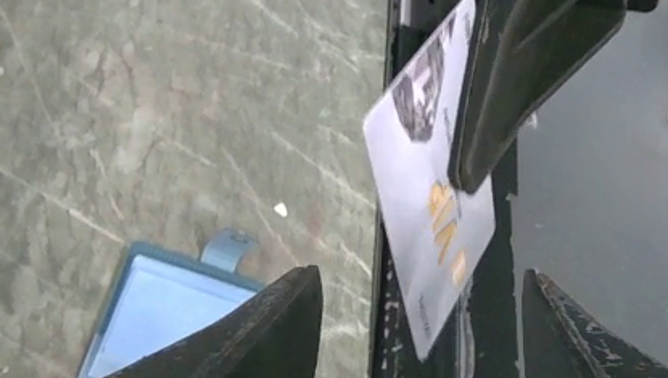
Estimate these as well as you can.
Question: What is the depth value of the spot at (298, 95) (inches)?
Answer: Close to 20.9 inches.

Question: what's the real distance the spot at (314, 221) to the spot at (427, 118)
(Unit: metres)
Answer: Somewhere around 0.319 metres.

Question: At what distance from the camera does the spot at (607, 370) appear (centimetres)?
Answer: Close to 8.6 centimetres.

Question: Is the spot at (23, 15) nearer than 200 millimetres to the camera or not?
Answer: No.

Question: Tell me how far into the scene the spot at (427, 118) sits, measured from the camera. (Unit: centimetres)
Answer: Around 17.7 centimetres.

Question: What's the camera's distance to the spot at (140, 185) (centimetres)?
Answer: I'd say 44.8 centimetres.

